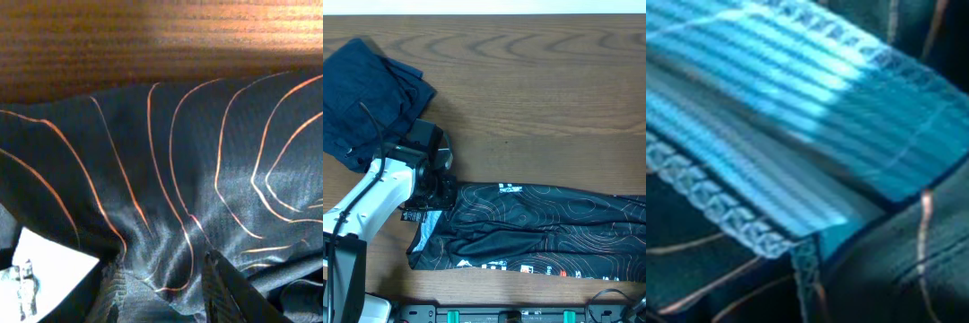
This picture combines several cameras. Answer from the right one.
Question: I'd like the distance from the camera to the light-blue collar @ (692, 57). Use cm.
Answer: The light-blue collar @ (692, 57) sits about 9.1 centimeters away.

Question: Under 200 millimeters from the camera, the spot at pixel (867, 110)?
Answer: yes

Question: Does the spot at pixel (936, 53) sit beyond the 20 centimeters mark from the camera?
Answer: no

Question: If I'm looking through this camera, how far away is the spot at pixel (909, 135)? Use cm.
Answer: It's 10.1 centimeters away.

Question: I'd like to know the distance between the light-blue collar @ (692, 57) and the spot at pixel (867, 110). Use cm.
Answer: Approximately 2.6 centimeters.

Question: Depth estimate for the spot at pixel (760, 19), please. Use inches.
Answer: I'd estimate 3.6 inches.

